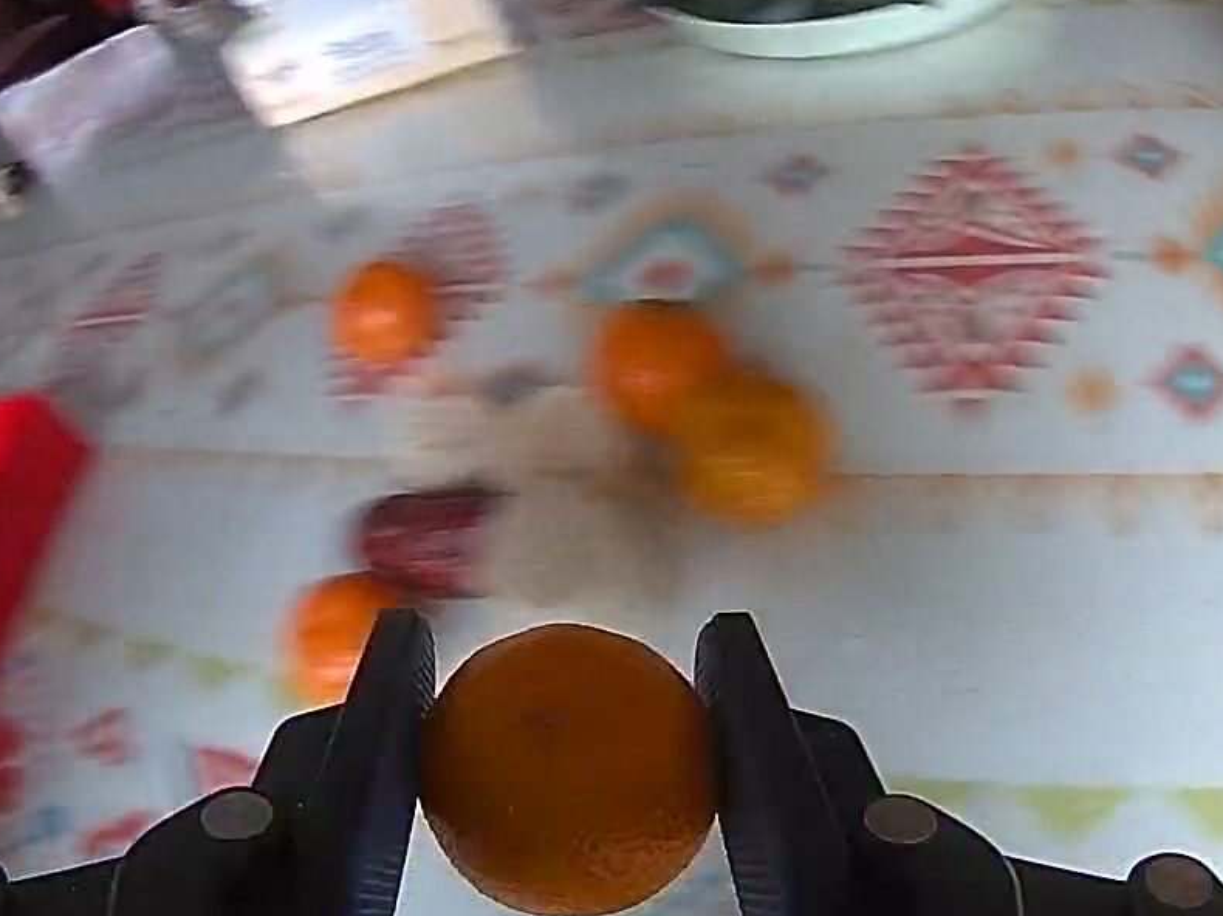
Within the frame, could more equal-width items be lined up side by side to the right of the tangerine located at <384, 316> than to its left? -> yes
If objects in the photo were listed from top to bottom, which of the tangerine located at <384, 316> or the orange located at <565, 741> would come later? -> the orange
